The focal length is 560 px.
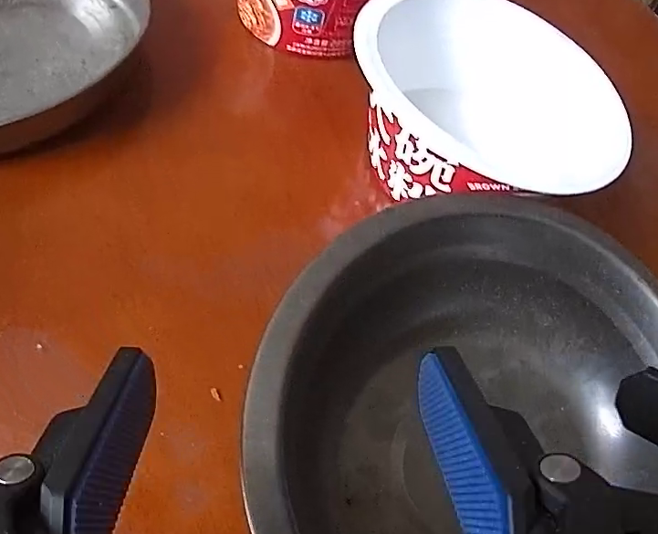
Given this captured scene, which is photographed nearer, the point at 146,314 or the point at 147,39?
the point at 146,314

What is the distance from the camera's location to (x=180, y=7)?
0.816 feet

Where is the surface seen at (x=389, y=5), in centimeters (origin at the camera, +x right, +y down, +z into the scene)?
(2.3, -9.5, 19.0)

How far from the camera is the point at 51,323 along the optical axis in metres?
0.160

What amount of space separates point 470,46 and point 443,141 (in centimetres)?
9.1

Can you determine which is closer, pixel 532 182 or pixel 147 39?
pixel 532 182

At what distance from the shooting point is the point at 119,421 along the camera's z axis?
9.2 cm

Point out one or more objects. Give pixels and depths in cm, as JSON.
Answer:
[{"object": "steel bowl", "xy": [371, 453], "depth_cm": 15.8}, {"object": "table", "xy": [134, 234], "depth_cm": 18.2}]

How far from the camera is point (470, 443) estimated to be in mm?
90

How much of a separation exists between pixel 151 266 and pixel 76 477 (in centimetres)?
11.0

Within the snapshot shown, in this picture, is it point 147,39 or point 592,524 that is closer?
point 592,524

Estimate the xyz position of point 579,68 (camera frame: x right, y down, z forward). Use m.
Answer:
(0.104, -0.078, 0.203)

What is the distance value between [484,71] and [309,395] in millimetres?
164

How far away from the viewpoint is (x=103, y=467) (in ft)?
0.270

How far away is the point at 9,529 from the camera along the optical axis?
0.203 feet

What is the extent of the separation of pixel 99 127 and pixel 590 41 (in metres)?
0.301

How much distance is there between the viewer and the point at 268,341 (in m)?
0.130

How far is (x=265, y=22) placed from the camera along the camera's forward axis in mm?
232
